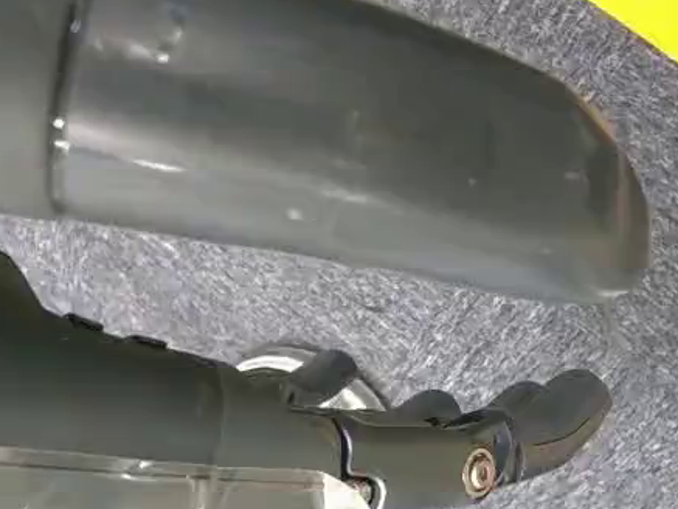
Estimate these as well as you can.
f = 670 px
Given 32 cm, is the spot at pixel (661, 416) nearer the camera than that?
nope
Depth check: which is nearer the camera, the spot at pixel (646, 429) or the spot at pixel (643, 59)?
spot at pixel (643, 59)
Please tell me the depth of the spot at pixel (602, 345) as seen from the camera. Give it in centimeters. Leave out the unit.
78.0
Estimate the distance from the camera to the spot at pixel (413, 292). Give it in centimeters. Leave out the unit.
87.4
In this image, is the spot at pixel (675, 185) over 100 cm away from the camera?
nope
